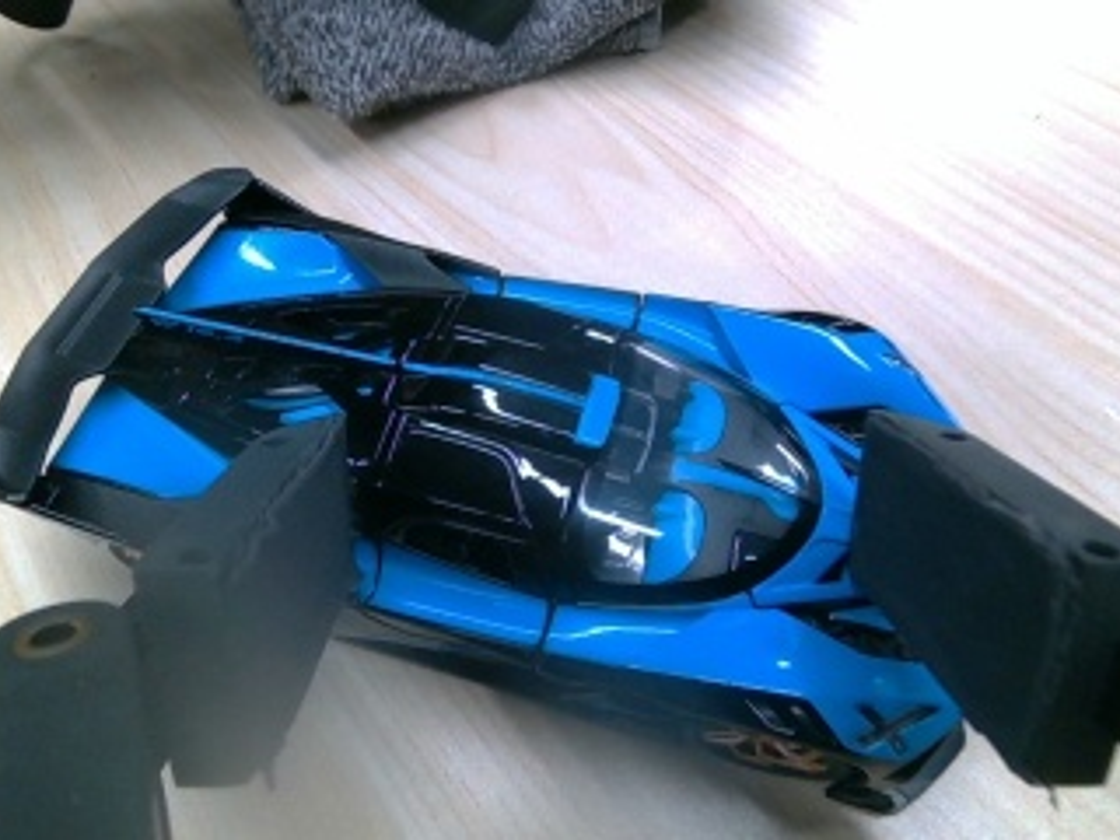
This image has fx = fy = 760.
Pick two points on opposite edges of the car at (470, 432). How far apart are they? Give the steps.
Physical size ≈ 12.6 cm
Edge pixels: (69, 296), (848, 561)
Size in pixels = √((848 − 69)² + (561 − 296)²) = 823 px
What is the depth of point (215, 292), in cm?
12.9
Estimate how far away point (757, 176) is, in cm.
17.7
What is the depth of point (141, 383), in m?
0.12
